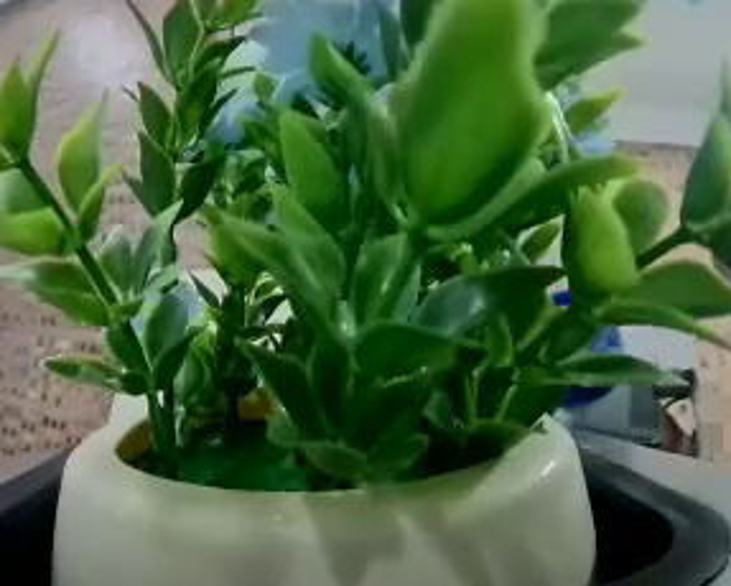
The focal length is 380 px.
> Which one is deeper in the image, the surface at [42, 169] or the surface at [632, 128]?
The surface at [42, 169].
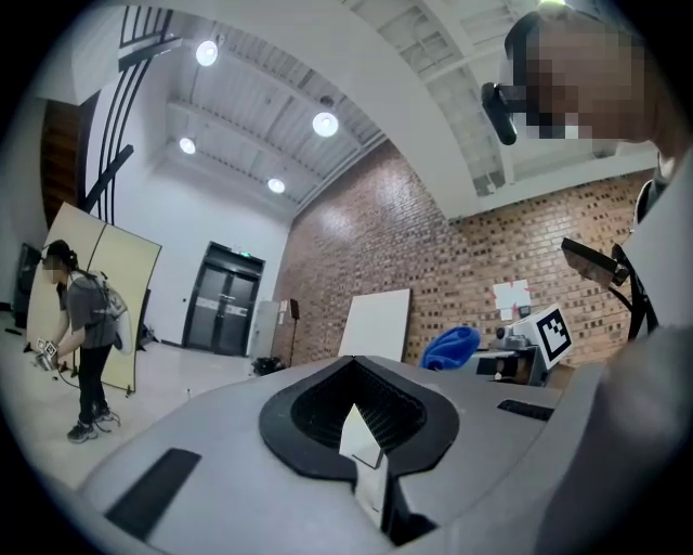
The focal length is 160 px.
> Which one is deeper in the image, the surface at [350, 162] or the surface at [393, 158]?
The surface at [350, 162].
